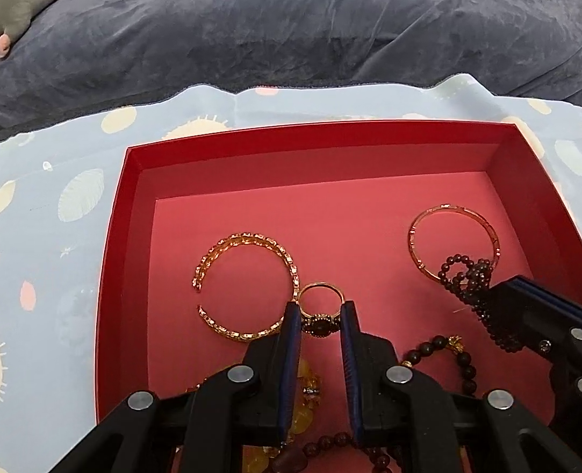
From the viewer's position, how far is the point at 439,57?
0.61 metres

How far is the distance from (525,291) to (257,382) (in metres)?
0.10

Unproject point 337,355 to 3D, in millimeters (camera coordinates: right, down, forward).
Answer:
(22, 59, 156)

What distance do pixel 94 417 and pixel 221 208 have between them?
145 millimetres

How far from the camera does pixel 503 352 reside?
0.492ft

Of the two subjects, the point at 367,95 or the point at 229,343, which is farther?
the point at 367,95

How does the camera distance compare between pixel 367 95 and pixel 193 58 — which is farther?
pixel 193 58

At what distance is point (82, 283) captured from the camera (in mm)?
173

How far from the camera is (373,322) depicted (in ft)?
0.54

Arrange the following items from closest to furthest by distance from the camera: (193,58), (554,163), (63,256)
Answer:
(63,256)
(554,163)
(193,58)

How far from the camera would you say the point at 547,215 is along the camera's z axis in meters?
0.15

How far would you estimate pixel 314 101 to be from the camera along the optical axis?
24.8cm

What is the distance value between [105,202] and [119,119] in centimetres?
9.1

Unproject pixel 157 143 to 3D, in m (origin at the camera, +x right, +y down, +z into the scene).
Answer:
(-0.072, -0.049, 0.163)

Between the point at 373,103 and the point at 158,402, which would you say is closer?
the point at 158,402

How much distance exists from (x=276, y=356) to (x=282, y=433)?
0.03m

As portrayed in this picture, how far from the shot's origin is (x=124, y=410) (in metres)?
0.07

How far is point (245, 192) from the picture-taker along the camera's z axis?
20.3 centimetres

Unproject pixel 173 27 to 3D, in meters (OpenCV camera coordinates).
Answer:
(-0.242, -0.405, 0.528)

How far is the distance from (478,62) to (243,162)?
0.73 metres

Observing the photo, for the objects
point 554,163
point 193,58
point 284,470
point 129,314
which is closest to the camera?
point 284,470

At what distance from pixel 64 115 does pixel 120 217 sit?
71.2 cm

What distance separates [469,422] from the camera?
0.06 metres
